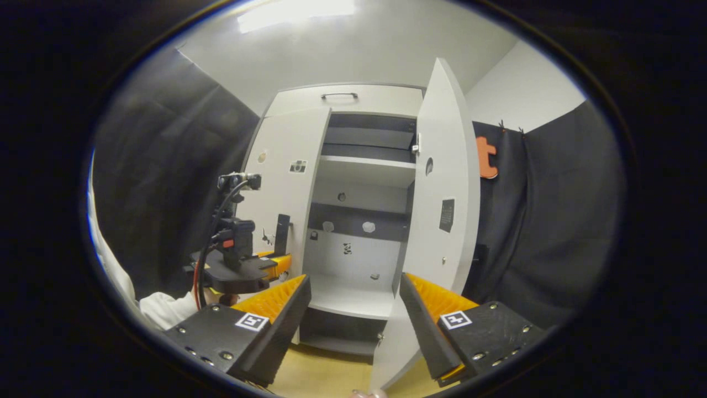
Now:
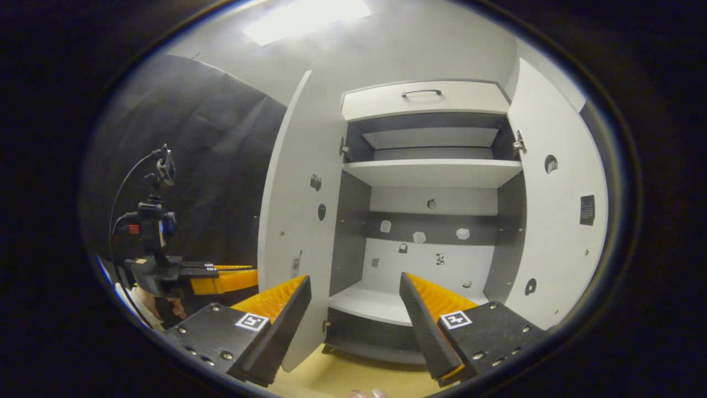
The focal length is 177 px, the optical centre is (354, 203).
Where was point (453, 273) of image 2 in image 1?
[361, 260]
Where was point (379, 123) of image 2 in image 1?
hidden
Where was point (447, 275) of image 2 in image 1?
[356, 260]
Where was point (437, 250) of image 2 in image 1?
[346, 238]
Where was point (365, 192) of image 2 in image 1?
hidden
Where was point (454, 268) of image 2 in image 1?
[362, 255]
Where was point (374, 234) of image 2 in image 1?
hidden
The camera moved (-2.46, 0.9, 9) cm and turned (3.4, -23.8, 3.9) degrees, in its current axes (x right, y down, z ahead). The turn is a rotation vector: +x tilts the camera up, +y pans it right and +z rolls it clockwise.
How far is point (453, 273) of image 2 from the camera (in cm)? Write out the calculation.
Match in image 1: (361, 260)
Lens distortion: too large to triangulate
Estimated depth ≈ 50.1 cm
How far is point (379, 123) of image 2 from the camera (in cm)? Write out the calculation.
Match in image 1: hidden, so can't triangulate
Estimated depth ≈ 46.5 cm
